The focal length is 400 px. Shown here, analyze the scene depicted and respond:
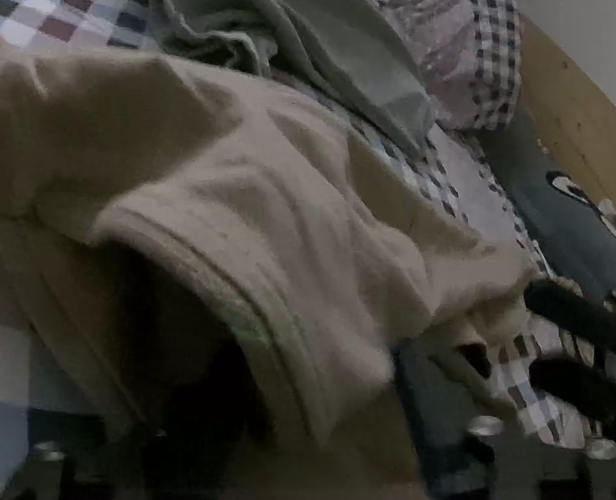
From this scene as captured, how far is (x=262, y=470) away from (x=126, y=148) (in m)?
0.114

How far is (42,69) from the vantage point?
0.096m

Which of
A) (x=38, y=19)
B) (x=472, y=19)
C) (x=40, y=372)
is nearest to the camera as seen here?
(x=40, y=372)

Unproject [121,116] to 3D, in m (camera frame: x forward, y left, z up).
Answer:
(0.106, 0.055, 0.039)

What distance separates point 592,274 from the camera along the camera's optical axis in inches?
24.77

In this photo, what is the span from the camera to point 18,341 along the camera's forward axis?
9.6cm

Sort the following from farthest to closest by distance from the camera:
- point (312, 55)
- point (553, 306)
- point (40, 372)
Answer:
point (312, 55) → point (553, 306) → point (40, 372)

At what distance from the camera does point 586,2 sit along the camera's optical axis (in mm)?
1004

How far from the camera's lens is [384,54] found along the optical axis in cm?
45.1

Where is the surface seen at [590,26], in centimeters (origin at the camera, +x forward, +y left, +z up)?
(99.5, -98.0, 78.7)

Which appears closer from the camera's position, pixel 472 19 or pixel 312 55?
pixel 312 55

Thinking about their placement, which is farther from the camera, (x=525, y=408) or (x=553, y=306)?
(x=525, y=408)

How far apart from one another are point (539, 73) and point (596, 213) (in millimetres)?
651

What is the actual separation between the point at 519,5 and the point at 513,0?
72.0cm

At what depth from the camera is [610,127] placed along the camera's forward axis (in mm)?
910

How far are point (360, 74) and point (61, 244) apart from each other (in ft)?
1.237

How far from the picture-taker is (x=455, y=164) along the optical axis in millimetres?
621

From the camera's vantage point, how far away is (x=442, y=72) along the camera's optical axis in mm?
743

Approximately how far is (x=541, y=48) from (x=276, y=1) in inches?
49.12

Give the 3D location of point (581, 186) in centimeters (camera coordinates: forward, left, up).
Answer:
(96.5, -78.8, 18.5)

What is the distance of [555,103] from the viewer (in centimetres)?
105.4

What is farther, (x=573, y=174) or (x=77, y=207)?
(x=573, y=174)

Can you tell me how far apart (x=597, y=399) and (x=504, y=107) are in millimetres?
854
